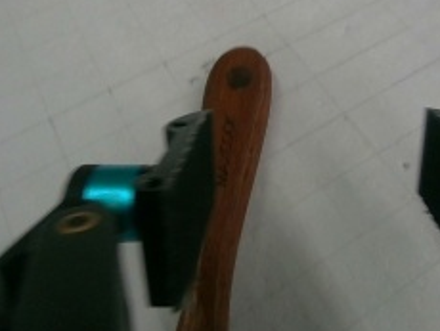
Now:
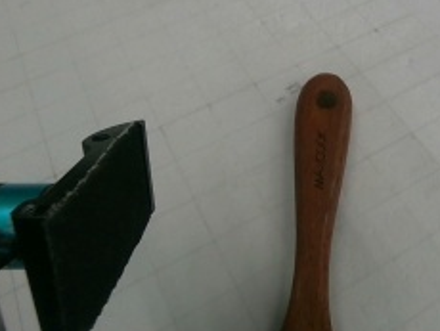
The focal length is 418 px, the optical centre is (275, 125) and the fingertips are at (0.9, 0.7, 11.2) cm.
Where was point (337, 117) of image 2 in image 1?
[250, 98]
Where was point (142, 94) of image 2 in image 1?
[32, 80]
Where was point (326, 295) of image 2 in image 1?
[226, 315]
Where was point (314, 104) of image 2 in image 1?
[224, 83]
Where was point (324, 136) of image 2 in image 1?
[232, 122]
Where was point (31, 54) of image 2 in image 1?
out of view
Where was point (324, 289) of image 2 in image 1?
[224, 309]
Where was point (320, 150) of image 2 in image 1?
[226, 139]
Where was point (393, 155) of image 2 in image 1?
[320, 141]
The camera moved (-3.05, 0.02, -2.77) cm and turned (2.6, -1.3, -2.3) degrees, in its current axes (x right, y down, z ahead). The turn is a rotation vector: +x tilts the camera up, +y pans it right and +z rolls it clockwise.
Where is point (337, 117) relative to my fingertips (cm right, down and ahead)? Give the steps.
Match in image 1: (250, 98)
Lens distortion: small
With the camera's turn undone = (250, 98) rotated by (-2.6, 1.3, 2.3) degrees = (260, 116)
Parallax in x = 260 - 337 = -77 px
Pixels from centre = 260 - 275 = -15 px
Depth = (focal length * move right - pixels from centre * move ahead) / parallax = (418 * (-3.05) - (-15) * (-2.77)) / (-77) = (-1274.9 - 41.55) / (-77) = -1316.45 / (-77) = 17.1 cm
Right of the camera = (x - centre x) * depth / focal length = (337 - 275) * 17.1 / 418 = 2.5 cm
Down from the camera = (y - centre y) * depth / focal length = (117 - 125) * 17.1 / 418 = -0.3 cm
Offset = (right, down, depth) - fingertips = (2.5, -0.3, 17.1) - (0.9, 0.7, 11.2) = (1.6, -1.0, 5.9) cm
Between the fingers? no
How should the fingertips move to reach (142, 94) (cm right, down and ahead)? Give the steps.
Match in image 1: (32, 80)
Lens distortion: small
With the camera's turn undone = (32, 80) rotated by (-2.6, 1.3, 2.3) degrees = (47, 90)
Parallax in x = 47 - 142 = -95 px
Pixels from centre = 47 - 275 = -228 px
Depth = (focal length * move right - pixels from centre * move ahead) / parallax = (418 * (-3.05) - (-228) * (-2.77)) / (-95) = (-1274.9 - 631.56) / (-95) = -1906.46 / (-95) = 20.1 cm
Right of the camera = (x - centre x) * depth / focal length = (142 - 275) * 20.1 / 418 = -6.4 cm
Down from the camera = (y - centre y) * depth / focal length = (94 - 125) * 20.1 / 418 = -1.5 cm
Offset = (right, down, depth) - fingertips = (-6.4, -1.5, 20.1) - (0.9, 0.7, 11.2) = (-7.3, -2.2, 8.9) cm
Between the fingers? no
